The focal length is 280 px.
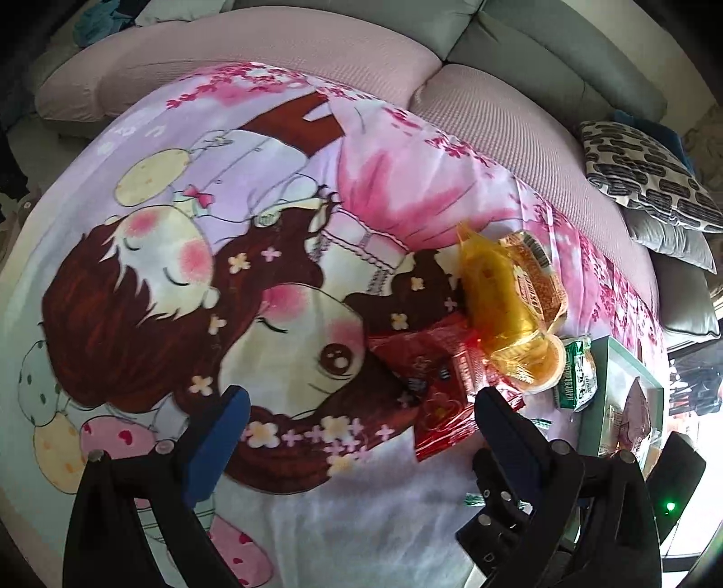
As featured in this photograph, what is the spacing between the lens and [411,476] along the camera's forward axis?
0.15 m

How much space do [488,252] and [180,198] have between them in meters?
0.22

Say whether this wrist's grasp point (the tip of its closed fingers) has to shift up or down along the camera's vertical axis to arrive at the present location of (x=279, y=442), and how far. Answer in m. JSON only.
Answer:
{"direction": "down", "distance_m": 0.038}

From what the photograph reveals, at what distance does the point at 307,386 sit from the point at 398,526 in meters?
0.11

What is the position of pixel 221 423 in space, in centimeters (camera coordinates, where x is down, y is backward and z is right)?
(3.8, -8.0, -4.7)

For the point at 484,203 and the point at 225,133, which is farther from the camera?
the point at 484,203

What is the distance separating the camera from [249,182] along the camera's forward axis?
0.17m

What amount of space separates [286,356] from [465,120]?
418mm

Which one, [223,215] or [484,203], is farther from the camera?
[484,203]

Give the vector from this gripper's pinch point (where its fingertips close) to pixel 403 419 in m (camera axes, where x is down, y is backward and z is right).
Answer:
(0.032, -0.030, 0.027)

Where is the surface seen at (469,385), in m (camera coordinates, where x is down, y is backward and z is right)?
(0.037, -0.126, 0.054)

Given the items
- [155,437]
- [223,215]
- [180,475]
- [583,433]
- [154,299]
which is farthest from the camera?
[583,433]

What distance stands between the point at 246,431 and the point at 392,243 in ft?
0.52

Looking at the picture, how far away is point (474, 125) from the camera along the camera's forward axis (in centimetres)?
32.8

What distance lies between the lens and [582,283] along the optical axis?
10.30 inches

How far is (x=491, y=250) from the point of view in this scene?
168mm

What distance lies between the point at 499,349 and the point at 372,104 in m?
0.29

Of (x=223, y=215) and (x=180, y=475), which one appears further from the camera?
(x=223, y=215)

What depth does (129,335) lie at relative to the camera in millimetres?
125

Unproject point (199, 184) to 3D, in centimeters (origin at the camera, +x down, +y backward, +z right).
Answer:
(-9.1, -16.1, -11.6)

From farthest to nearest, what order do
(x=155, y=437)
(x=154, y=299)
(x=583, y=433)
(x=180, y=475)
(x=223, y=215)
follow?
(x=583, y=433) > (x=223, y=215) > (x=154, y=299) > (x=155, y=437) > (x=180, y=475)

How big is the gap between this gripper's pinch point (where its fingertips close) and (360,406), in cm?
3.3

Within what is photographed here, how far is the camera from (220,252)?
15.9cm

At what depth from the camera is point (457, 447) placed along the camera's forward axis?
163mm

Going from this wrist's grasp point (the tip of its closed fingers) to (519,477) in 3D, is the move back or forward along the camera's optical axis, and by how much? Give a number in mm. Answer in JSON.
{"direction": "back", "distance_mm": 65}

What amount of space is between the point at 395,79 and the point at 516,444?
51.0 cm

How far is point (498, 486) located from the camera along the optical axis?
122 mm
